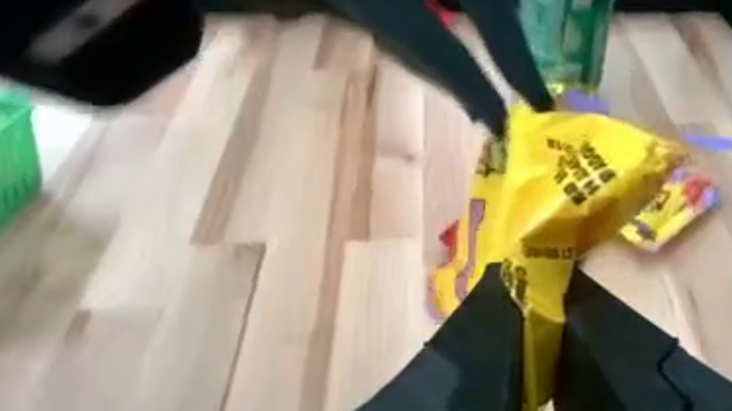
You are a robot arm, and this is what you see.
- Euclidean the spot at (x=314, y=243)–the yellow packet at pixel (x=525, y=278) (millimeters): 287
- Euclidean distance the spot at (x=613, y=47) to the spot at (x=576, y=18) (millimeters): 130
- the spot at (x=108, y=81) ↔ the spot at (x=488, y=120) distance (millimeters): 109
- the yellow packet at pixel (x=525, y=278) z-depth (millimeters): 85
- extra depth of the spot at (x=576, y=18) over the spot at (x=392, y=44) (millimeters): 275
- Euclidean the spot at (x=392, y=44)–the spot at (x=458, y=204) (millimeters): 264
